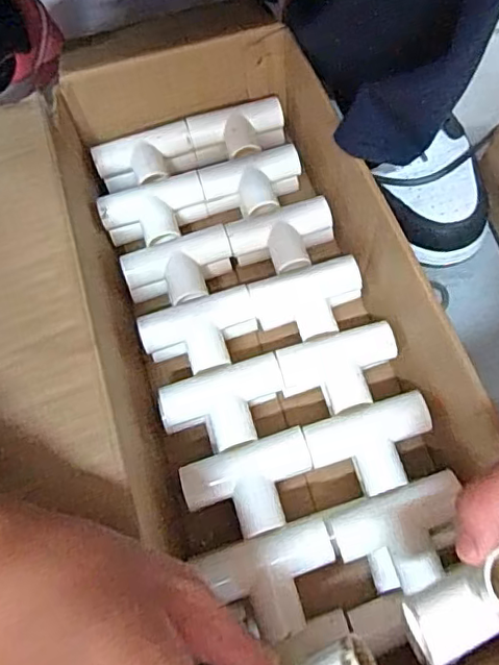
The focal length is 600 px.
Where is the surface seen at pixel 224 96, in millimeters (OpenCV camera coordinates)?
(-19, -177, 428)

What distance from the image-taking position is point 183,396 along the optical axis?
363 millimetres

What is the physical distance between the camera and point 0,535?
22.6 centimetres

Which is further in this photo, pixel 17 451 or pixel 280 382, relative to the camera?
pixel 280 382

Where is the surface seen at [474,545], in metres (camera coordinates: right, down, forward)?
(0.081, 0.074, 0.226)

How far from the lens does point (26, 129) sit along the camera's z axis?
36.0 cm

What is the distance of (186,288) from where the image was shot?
38.9 centimetres

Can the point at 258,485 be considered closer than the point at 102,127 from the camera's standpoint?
Yes

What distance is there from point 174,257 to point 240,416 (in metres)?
0.110

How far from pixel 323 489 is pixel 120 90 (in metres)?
0.293

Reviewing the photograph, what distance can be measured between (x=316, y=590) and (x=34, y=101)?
13.26 inches

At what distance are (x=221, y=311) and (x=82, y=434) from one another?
12.1 centimetres

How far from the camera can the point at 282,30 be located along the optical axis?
1.243 ft

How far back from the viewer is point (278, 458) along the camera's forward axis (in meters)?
0.348

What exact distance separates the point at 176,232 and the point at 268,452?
0.515ft

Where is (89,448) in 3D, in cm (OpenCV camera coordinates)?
(-7.4, 5.1, 29.5)

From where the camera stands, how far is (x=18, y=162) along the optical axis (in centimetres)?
35.4

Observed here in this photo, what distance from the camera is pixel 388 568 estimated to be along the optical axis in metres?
0.342

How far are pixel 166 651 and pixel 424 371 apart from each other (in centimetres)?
20.7

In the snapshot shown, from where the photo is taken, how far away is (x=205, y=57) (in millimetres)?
395

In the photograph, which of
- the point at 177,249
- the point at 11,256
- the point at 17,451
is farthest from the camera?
the point at 177,249

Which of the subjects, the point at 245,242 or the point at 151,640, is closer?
the point at 151,640

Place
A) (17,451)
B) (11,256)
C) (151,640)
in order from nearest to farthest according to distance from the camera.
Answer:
(151,640) → (17,451) → (11,256)
